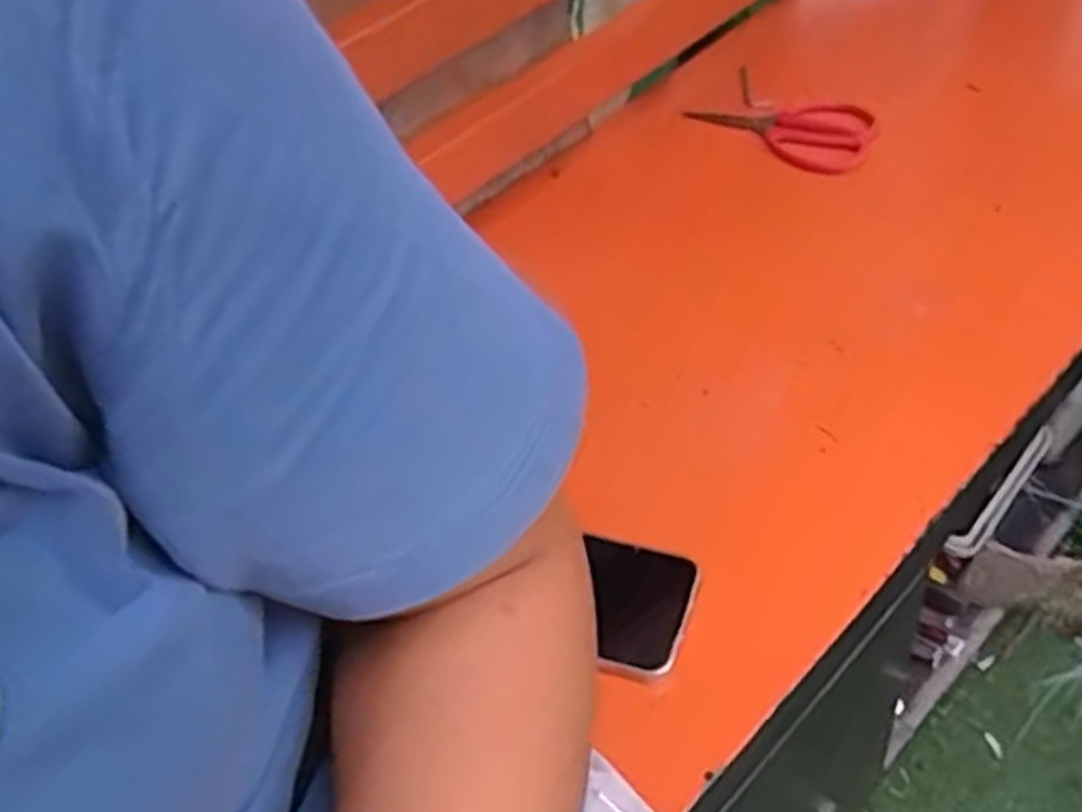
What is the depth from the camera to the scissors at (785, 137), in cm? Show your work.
Opposite edges: (686, 118), (876, 118)
Real span across the view: about 16.1 cm
Apparent span = 876 - 686 = 190 px
Focal length: about 1000 px
Distance from the camera = focal length * real span / apparent span = 1000 * 16.1 / 190 = 84.7 cm
